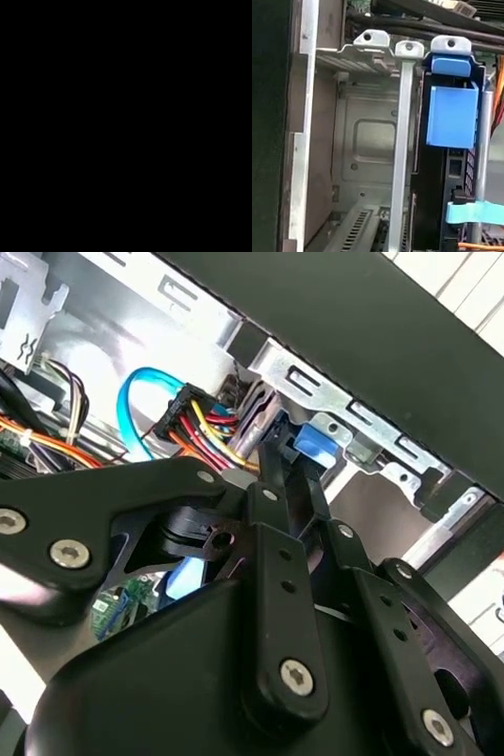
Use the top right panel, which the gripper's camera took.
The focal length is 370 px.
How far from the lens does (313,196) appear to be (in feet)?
0.83

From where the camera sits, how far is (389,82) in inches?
12.33

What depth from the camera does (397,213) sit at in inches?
6.62

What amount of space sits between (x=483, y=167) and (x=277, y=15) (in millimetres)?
108

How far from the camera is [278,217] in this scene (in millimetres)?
154

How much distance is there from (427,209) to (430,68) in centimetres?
6.3

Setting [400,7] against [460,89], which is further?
[400,7]

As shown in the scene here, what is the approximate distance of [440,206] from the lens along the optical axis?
167 millimetres

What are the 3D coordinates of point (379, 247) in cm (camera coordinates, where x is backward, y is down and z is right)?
(-23.6, 7.6, 0.1)

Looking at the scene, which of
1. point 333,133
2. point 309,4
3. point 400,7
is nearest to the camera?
point 309,4

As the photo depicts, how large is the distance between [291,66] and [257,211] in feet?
0.19

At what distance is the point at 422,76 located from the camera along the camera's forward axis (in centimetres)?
16.9

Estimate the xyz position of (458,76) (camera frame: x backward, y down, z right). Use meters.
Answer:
(-0.160, -0.022, 0.035)

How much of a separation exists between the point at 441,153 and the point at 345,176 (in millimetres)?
170

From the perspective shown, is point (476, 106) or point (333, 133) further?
point (333, 133)

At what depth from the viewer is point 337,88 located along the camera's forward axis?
0.32 meters

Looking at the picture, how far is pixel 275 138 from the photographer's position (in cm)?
15.0

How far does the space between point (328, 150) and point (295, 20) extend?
16.5 cm

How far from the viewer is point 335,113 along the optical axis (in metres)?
0.32

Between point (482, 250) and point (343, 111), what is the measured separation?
0.19 meters

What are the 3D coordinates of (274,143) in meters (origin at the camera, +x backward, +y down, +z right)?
(-0.151, 0.007, -0.039)

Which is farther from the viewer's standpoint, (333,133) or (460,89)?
(333,133)

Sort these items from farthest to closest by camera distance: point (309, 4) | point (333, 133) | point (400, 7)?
point (333, 133), point (400, 7), point (309, 4)
